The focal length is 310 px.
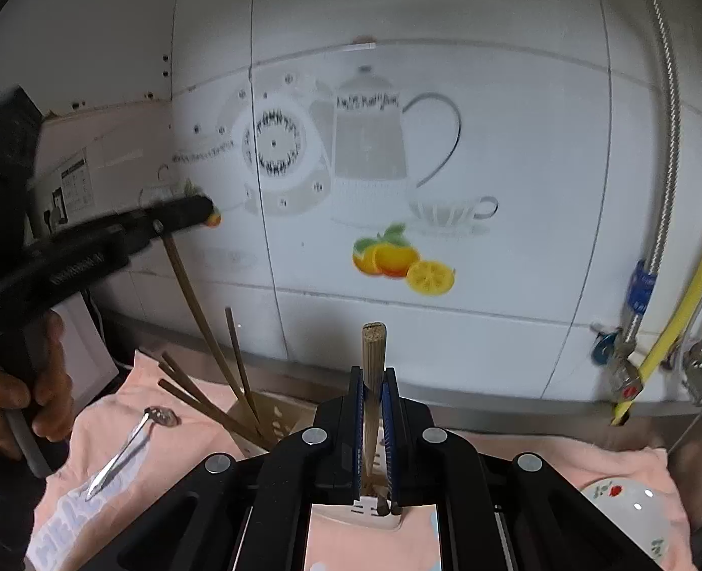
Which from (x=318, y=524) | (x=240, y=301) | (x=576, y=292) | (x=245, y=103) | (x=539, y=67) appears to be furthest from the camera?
(x=240, y=301)

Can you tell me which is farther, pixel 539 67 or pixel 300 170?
pixel 300 170

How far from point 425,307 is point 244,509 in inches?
10.48

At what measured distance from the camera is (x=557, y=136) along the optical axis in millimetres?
190

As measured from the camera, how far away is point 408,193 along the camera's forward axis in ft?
0.844

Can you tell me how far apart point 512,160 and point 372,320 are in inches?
8.33

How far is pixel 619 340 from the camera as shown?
21.3 centimetres

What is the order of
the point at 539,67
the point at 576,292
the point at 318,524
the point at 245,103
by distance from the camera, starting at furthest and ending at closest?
the point at 318,524
the point at 245,103
the point at 576,292
the point at 539,67

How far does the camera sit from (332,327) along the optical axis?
35.3 cm

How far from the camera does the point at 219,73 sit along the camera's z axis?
0.251 meters

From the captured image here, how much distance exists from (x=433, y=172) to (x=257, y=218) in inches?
7.36

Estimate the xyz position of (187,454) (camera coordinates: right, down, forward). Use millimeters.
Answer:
(-252, 250, 373)

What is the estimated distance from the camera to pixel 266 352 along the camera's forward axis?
0.414 meters

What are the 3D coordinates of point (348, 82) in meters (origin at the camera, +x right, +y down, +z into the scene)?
(-0.005, -0.175, 0.226)

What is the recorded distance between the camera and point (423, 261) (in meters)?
0.282

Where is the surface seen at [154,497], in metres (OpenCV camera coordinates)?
(-0.286, 0.294, 0.297)

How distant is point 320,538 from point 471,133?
44.5 cm

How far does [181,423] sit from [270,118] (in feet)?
1.520

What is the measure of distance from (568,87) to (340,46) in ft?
0.638

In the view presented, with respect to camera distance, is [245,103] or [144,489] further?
[144,489]

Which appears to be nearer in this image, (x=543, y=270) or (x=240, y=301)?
(x=543, y=270)

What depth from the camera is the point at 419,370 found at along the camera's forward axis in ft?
1.123

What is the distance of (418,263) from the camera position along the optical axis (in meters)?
0.285
